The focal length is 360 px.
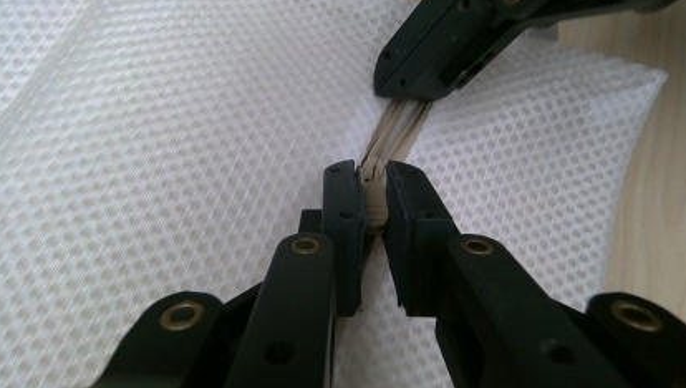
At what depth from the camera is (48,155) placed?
113 millimetres

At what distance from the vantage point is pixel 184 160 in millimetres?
117

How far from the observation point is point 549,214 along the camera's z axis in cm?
12.5

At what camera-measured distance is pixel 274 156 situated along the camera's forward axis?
121 mm

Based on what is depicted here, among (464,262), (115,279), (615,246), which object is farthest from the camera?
(615,246)

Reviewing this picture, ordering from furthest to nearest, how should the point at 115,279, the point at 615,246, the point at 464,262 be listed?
the point at 615,246, the point at 115,279, the point at 464,262

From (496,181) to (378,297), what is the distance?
0.191 ft

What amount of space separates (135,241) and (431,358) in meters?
0.096

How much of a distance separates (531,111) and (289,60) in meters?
0.091

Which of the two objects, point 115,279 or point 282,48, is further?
point 282,48

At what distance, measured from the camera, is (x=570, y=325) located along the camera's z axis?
0.146 ft

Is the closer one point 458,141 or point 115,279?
point 115,279

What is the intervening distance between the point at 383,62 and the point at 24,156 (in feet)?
0.381

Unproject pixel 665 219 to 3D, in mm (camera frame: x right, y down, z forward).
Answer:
(119, 9, 130)

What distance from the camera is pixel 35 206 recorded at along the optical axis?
4.26 inches

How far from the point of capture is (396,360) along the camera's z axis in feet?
0.350

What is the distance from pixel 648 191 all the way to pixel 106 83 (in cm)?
19.8

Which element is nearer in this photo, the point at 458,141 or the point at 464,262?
the point at 464,262

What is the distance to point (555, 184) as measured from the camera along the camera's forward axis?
0.420 feet

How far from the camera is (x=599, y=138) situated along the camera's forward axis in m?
0.134

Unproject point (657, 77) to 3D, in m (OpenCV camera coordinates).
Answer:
(0.125, -0.047, 0.141)

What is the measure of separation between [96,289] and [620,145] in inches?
7.28

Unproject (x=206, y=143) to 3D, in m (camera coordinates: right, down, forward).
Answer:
(-0.045, -0.017, 0.119)
